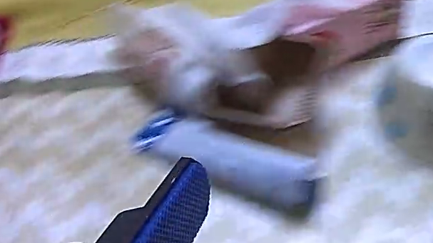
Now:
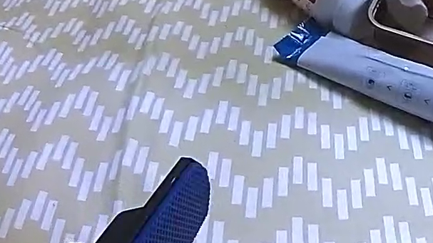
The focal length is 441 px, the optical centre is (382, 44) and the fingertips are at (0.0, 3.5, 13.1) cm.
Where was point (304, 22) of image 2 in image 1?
[165, 107]
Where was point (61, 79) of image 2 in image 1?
out of view
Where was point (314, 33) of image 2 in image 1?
[171, 119]
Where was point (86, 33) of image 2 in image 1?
out of view
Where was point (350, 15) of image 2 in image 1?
[197, 97]
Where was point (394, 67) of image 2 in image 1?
[227, 151]
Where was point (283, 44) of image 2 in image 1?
[141, 136]
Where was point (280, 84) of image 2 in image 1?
[135, 180]
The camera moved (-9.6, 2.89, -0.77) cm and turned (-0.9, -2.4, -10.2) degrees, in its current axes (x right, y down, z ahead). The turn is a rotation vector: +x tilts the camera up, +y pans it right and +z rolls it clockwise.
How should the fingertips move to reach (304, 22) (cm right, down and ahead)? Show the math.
Match in image 1: (165, 107)
Lens distortion: too large to triangulate
Depth ≈ 29.8 cm
Right of the camera = (x - centre x) * depth / focal length = (304 - 382) * 29.8 / 441 = -5.3 cm
Down from the camera = (y - centre y) * depth / focal length = (22 - 44) * 29.8 / 441 = -1.5 cm
Offset = (right, down, depth) - fingertips = (-5.3, -1.5, 29.8) - (0.0, 3.5, 13.1) = (-5.3, -5.0, 16.7) cm
Between the fingers? no
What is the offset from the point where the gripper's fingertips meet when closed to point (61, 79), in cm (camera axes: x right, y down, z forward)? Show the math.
Match in image 1: out of view, so can't triangulate
Depth ≈ 21.6 cm
Right of the camera ≈ -19.5 cm
Down from the camera ≈ 2.2 cm
Offset = (right, down, depth) - fingertips = (-19.5, 2.2, 21.6) - (0.0, 3.5, 13.1) = (-19.5, -1.3, 8.5) cm
Between the fingers? no
